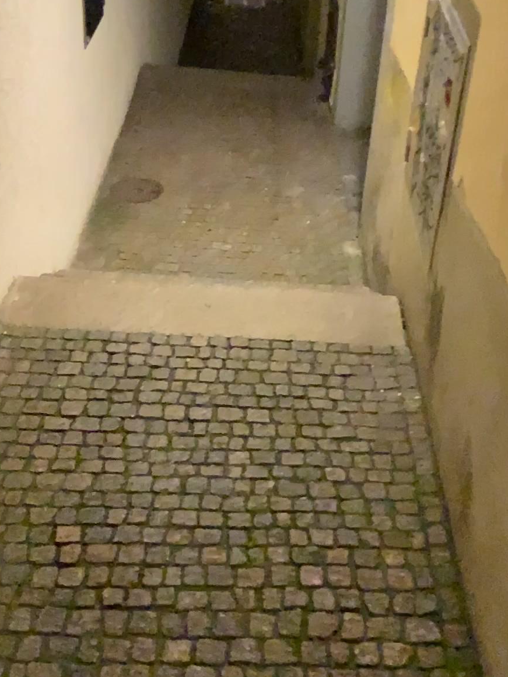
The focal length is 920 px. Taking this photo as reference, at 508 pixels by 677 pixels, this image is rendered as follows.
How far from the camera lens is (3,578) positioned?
2190 mm

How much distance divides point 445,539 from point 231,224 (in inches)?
113

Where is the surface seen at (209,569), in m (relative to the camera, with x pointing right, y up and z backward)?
(-0.10, -0.55, -2.24)

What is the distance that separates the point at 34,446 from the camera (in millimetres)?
2578

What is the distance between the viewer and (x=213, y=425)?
2.71 metres

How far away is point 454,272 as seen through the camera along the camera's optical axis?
2.45 meters

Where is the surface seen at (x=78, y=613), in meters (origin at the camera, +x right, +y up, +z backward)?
(-0.39, -0.61, -2.12)

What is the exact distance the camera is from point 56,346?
9.88ft

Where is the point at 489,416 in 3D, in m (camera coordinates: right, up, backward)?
(0.52, -0.17, -2.02)

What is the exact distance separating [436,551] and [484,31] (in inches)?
50.9

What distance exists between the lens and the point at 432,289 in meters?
2.75

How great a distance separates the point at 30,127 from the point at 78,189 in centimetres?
124

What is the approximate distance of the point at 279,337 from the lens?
3.13 meters

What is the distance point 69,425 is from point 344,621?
3.27 ft

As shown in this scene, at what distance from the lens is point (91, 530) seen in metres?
2.33

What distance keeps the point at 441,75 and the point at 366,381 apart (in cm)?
98

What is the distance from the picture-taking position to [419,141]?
3.15 meters
